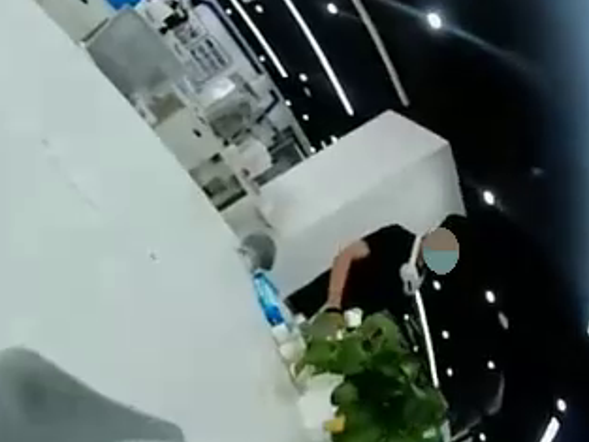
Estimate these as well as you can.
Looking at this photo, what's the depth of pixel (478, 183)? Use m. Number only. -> 3.724
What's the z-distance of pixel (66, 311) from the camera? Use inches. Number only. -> 10.3
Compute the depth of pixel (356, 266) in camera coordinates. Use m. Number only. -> 1.747
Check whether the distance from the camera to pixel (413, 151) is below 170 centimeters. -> No
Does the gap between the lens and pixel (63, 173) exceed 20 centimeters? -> Yes
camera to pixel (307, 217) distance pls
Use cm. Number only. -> 347.9
